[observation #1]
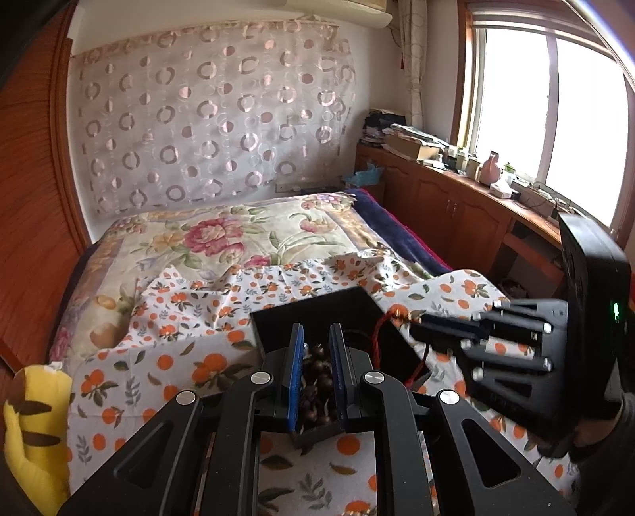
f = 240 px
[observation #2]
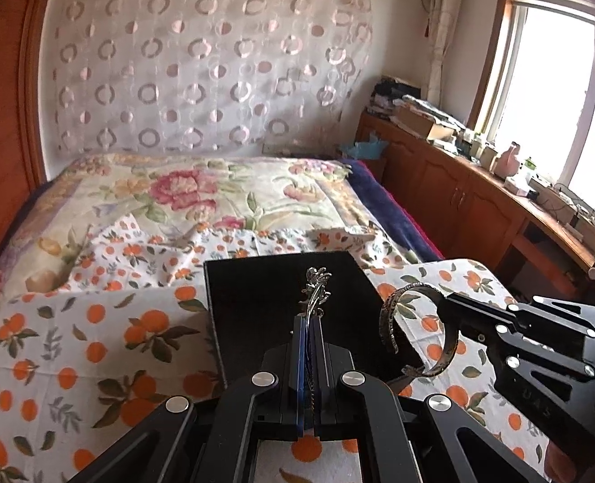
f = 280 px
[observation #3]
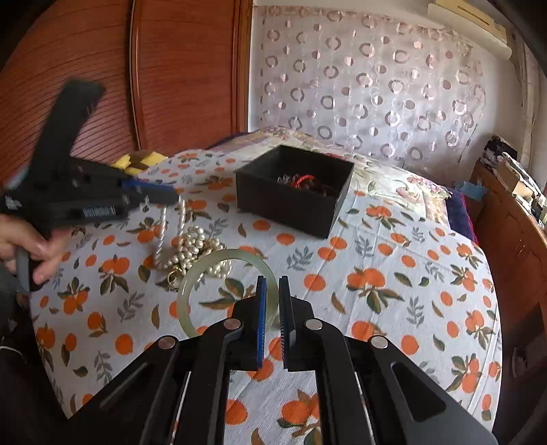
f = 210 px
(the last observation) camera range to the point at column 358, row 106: 1.6 m
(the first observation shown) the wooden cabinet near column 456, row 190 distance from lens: 1.2 m
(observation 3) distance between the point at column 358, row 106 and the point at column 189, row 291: 2.1 m
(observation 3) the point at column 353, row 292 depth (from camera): 0.2 m
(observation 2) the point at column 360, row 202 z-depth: 1.1 m
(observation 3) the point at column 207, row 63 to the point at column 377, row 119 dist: 1.5 m
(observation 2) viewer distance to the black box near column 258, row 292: 0.2 m
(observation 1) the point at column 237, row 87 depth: 1.4 m
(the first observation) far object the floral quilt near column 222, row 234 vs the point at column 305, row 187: the point at column 305, row 187
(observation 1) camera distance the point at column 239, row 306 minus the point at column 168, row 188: -0.9 m
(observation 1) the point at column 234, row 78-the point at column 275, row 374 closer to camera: the point at column 275, row 374
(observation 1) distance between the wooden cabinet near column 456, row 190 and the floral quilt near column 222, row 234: 1.3 m
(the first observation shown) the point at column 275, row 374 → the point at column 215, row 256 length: 0.9 m
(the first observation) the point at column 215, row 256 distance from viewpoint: 0.9 m
